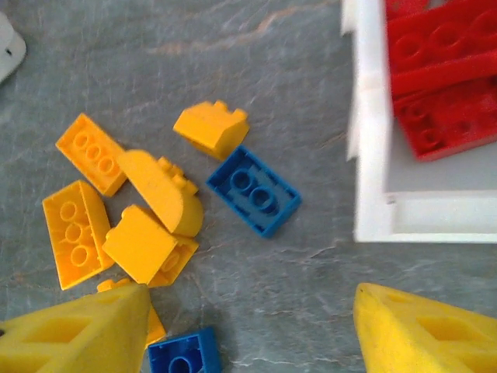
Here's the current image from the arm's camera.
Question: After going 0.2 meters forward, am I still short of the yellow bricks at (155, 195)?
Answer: no

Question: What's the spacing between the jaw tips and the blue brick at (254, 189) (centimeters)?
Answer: Around 8.7 centimeters, I'd say.

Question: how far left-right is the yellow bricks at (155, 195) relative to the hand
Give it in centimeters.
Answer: Approximately 5.7 centimeters left.

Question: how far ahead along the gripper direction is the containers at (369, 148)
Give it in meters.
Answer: Estimated 0.043 meters.

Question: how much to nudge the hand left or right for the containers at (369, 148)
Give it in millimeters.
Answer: About 45 millimeters right, I think.

